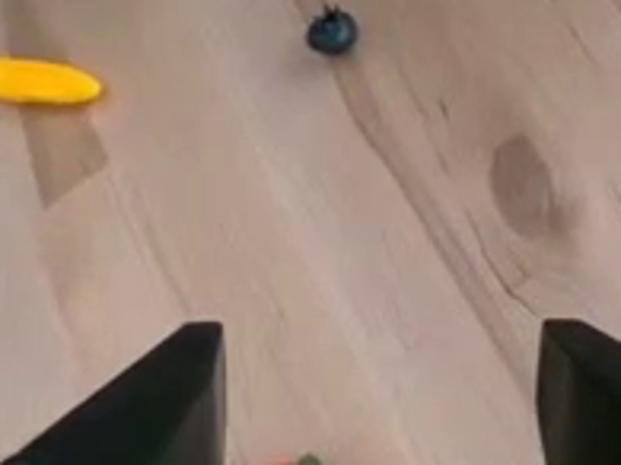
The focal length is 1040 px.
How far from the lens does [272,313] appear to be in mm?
309

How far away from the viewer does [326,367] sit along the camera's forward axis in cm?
29.7

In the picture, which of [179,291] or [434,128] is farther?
[179,291]

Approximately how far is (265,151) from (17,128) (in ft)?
0.351

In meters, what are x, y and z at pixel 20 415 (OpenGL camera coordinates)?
(-0.097, -0.061, -0.347)

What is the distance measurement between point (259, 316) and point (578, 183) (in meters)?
0.101

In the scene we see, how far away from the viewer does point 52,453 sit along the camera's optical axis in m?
0.075

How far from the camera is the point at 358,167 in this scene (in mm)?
308

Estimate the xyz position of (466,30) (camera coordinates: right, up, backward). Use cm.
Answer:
(4.6, 5.9, -30.1)

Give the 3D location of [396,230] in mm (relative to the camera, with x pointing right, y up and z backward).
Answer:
(25, 1, -296)

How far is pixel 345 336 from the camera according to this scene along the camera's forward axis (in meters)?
0.297

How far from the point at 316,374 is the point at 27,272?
0.395ft

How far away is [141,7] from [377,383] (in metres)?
0.161

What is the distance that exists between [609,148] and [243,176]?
4.46 inches

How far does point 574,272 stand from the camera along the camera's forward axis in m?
0.271

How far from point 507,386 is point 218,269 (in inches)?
3.87

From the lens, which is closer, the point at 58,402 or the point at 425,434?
the point at 425,434

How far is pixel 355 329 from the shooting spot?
11.66 inches

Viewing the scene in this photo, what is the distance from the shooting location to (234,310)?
315 mm

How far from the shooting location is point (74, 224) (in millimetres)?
354
